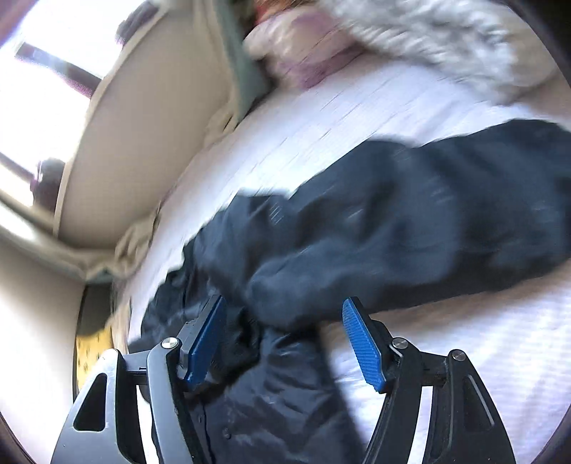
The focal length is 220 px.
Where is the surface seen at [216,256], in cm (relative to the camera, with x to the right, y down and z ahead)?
(-9.3, 1.7, 29.9)

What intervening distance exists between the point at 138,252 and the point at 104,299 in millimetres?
583

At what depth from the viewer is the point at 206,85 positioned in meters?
0.627

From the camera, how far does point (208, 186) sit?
1.838 ft

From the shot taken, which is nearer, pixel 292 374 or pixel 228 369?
pixel 292 374

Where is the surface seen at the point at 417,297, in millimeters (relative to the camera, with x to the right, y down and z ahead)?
(86, 34, 118)

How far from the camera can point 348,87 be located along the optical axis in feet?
1.024

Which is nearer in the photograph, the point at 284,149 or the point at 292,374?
the point at 292,374

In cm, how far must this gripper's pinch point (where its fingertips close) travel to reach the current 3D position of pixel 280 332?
7.7

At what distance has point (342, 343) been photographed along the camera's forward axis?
0.176 meters

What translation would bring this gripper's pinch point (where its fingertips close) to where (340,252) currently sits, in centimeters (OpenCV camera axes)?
(4.3, -3.0, 3.4)

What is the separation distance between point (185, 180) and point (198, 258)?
0.540 metres

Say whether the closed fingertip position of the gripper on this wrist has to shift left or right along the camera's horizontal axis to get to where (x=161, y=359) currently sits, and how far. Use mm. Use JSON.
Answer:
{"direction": "left", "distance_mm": 44}

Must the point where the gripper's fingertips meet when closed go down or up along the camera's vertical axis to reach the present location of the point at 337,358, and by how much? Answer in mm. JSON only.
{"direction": "down", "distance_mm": 65}

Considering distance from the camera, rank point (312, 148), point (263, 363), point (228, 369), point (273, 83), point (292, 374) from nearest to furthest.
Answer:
point (292, 374)
point (263, 363)
point (228, 369)
point (312, 148)
point (273, 83)

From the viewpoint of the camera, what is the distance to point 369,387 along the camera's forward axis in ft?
0.466

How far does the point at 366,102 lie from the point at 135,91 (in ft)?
2.633

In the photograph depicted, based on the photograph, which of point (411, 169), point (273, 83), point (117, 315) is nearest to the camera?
point (411, 169)

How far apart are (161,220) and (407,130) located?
0.856 metres

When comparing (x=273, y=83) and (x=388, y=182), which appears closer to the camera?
(x=388, y=182)

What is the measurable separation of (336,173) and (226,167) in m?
0.402

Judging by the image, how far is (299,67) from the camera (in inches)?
14.63

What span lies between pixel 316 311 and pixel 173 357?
121 millimetres

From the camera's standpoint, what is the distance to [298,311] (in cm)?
17.5

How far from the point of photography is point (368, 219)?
0.524 ft

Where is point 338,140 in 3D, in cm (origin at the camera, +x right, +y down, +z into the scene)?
(7.9, -14.8, 28.0)

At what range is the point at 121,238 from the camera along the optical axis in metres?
0.907
